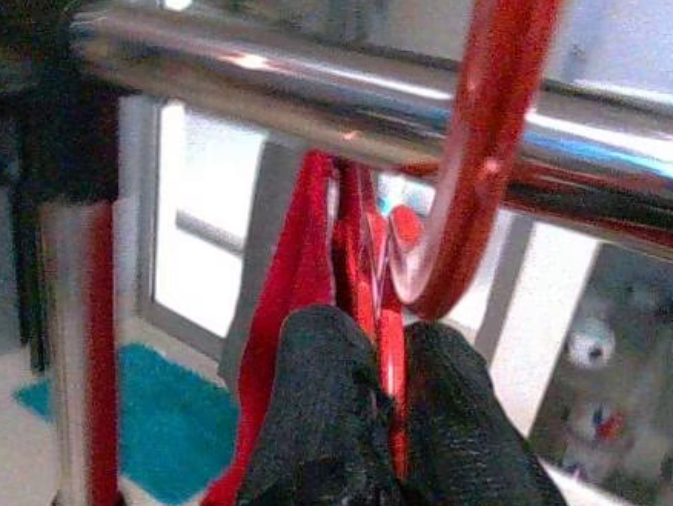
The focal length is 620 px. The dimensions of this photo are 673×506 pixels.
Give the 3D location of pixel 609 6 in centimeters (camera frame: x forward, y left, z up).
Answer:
(86.3, -37.2, 33.5)

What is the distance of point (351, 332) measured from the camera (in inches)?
3.12

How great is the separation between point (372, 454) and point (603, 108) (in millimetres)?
63

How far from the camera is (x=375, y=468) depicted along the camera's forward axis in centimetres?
5.9

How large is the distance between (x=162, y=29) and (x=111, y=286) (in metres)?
0.09

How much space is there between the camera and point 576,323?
0.62 meters

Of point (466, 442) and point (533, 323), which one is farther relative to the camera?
point (533, 323)

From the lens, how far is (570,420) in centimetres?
69.9

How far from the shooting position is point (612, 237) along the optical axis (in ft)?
0.30

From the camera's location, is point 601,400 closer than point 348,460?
No

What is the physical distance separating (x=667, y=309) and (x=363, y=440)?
0.73 metres

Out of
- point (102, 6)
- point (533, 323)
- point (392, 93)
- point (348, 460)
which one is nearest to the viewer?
point (348, 460)

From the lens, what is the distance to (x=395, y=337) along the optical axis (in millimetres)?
85

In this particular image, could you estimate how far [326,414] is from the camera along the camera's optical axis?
0.06 meters

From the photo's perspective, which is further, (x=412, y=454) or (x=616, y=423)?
(x=616, y=423)

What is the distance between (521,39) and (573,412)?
69.6 cm

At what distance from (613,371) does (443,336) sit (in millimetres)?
661

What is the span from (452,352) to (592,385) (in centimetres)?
66.3

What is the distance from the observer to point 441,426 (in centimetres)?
6.7

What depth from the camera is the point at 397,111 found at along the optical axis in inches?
4.14

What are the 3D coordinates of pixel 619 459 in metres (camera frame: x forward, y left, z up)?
(0.699, -0.325, -0.237)

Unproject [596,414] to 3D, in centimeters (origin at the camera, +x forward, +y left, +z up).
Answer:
(69.4, -29.5, -18.4)

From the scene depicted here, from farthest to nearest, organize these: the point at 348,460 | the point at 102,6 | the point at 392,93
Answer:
the point at 102,6
the point at 392,93
the point at 348,460
